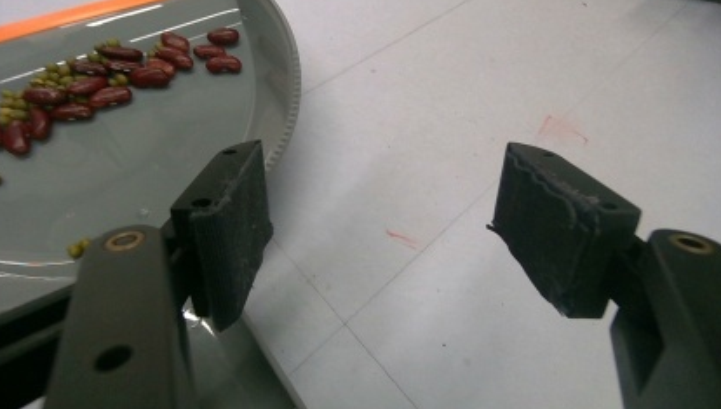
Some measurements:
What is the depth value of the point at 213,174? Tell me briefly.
8.7 cm, roughly.

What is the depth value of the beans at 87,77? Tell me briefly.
16.5 cm, roughly.

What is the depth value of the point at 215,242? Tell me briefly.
7.5 cm, roughly.

